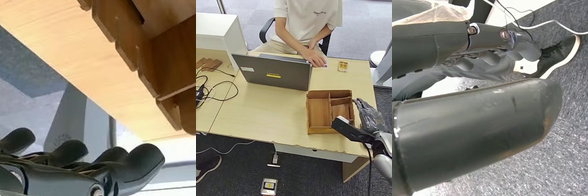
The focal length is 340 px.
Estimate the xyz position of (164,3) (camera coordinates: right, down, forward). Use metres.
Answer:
(0.045, -0.065, 0.234)

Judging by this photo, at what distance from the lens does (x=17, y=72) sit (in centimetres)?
203.2

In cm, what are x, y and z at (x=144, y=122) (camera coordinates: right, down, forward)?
(7.9, 4.0, 59.8)

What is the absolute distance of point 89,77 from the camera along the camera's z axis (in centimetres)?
45.1

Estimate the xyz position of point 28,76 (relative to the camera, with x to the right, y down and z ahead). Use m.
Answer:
(-0.431, -0.136, 2.082)

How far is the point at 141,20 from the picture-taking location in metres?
0.25

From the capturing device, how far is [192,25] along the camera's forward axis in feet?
0.77

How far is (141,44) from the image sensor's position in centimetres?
24.1

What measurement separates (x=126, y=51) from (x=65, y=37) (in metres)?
0.17

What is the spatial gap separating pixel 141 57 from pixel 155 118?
0.36 meters

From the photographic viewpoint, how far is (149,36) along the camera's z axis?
0.26 meters

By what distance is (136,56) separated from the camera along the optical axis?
0.23 meters

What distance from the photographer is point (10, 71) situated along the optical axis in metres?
2.03

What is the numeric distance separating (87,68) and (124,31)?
21.2 centimetres

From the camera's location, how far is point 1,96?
2343 mm
